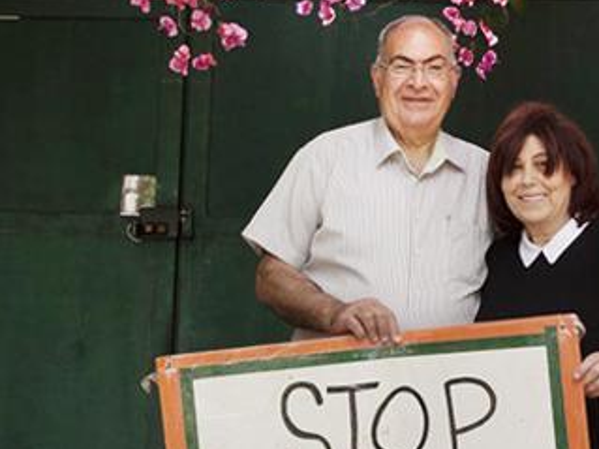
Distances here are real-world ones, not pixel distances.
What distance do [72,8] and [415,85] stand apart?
2.06m

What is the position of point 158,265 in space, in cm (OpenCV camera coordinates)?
(-52, 16, 364)

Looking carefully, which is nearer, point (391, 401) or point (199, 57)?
point (391, 401)

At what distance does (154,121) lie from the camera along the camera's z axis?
3.68 meters

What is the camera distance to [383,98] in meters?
2.15

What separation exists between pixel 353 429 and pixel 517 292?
0.44 metres

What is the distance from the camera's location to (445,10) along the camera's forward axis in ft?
11.1

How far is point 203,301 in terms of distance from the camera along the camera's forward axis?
3615 millimetres

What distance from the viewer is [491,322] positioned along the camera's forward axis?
6.07 ft

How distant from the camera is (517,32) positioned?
137 inches

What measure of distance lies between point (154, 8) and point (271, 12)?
0.44m

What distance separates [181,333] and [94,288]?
373 mm

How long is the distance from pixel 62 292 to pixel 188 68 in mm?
967

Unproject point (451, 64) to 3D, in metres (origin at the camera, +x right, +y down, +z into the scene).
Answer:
(0.34, -0.35, 2.09)

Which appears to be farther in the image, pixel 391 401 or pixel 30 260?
pixel 30 260

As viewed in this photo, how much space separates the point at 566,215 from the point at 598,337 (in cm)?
26

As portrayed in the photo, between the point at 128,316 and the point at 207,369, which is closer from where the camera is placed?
the point at 207,369

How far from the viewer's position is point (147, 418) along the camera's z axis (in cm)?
360

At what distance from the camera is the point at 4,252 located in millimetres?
3729

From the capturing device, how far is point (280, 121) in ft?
11.9

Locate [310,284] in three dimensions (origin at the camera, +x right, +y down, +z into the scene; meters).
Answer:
(0.03, 0.13, 2.08)
